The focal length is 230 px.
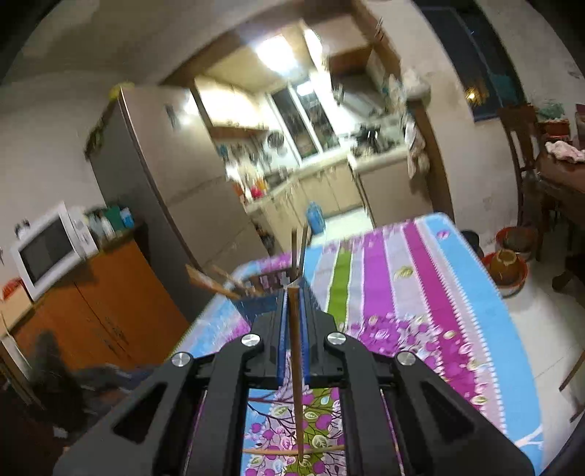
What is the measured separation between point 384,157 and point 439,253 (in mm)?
1287

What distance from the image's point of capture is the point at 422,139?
113.9 cm

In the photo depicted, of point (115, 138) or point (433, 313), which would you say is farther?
point (115, 138)

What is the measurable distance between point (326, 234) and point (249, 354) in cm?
277.9

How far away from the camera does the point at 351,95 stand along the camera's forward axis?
6.297 feet

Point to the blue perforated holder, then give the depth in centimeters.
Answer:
(256,304), 35.5 centimeters

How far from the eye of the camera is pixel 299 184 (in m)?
3.06

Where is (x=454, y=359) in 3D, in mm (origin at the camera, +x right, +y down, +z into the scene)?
(223, 163, 221)

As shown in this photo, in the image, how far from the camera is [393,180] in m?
1.50

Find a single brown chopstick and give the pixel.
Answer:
(297,366)

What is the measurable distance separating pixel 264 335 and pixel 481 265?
0.46 meters

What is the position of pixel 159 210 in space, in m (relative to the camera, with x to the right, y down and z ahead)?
(-0.626, -0.150, 0.910)

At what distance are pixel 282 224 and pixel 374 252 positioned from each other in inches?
63.24

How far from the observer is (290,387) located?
313mm

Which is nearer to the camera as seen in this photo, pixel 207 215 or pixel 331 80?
pixel 207 215

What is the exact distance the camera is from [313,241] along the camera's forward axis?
277.8 centimetres

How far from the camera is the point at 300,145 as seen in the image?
11.119 feet

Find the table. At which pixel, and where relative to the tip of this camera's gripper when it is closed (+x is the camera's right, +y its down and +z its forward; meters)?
(421,293), offset (0.237, 0.059, 0.236)

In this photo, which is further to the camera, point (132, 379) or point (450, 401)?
point (132, 379)

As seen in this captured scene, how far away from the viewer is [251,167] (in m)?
3.06
